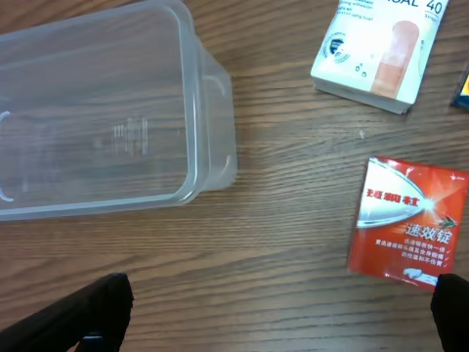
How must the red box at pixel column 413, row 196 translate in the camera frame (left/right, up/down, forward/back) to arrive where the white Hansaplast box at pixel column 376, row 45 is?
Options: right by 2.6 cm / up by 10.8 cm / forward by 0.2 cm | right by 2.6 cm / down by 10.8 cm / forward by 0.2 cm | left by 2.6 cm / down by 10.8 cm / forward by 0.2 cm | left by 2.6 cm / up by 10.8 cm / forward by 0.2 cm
left by 2.6 cm / up by 10.8 cm / forward by 0.2 cm

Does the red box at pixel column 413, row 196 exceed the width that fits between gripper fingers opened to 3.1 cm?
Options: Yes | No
Yes

